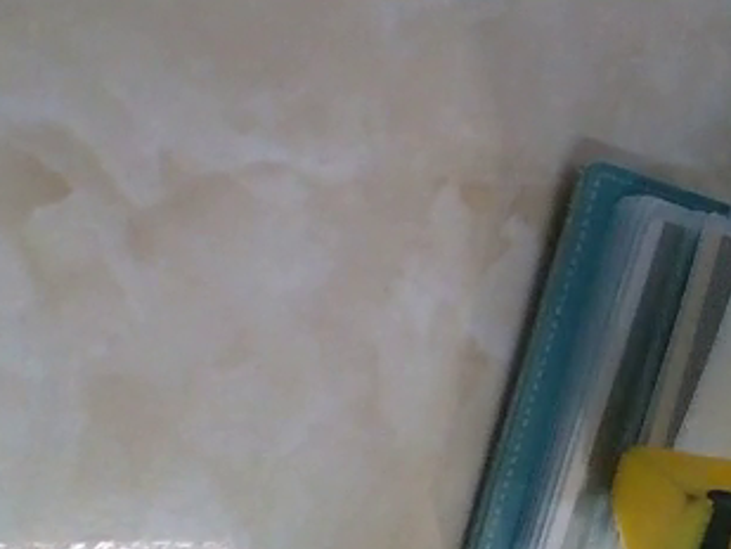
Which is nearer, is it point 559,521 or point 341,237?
point 341,237

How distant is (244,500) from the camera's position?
0.181 meters

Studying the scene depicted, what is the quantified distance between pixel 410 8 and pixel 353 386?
7.6 centimetres

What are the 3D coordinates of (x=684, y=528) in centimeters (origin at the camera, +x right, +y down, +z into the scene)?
(6.3, 5.1, 19.9)

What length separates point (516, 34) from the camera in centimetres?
19.9

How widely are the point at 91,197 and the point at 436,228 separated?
0.077m

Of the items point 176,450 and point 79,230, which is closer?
point 79,230

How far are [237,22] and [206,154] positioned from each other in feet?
0.077

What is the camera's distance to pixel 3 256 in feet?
0.463

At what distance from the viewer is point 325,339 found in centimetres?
18.5

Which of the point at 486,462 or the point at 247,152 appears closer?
the point at 247,152

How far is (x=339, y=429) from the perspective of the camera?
0.631 feet

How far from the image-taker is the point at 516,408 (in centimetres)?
21.5

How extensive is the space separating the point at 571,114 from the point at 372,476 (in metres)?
0.091

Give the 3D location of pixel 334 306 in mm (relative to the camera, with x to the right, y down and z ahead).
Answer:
(-6, 6, 184)

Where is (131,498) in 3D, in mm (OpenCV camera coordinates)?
(-42, 40, 166)

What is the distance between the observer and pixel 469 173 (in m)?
0.199

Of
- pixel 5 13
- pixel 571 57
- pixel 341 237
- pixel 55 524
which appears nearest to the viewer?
pixel 5 13

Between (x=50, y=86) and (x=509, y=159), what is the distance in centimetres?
10.4

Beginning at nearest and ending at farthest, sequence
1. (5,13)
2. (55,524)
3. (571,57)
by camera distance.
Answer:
1. (5,13)
2. (55,524)
3. (571,57)

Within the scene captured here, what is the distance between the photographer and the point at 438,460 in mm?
212

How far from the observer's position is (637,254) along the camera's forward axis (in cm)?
21.2

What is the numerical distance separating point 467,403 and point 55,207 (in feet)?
0.351
